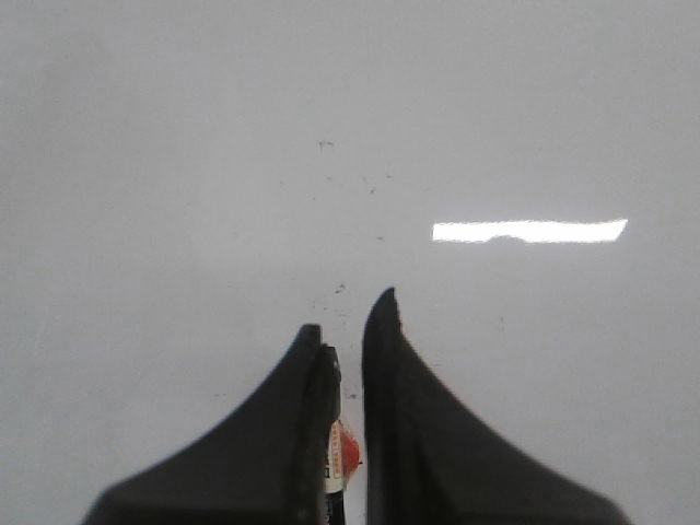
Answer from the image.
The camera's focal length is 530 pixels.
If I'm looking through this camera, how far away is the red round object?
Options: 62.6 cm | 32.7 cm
32.7 cm
